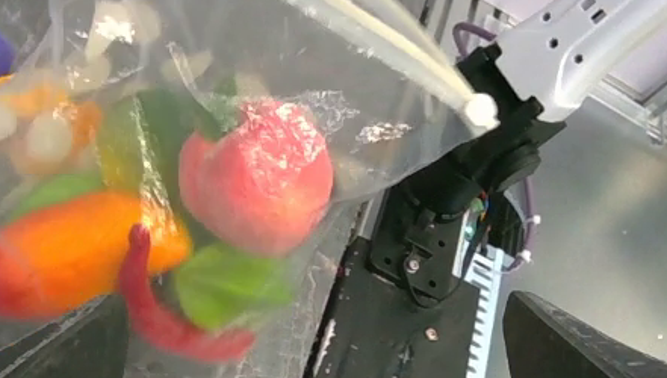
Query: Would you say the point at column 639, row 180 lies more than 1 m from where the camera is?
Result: No
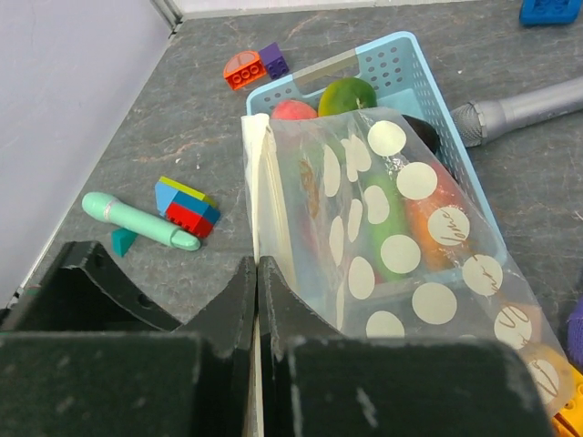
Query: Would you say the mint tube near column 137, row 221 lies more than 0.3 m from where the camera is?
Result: Yes
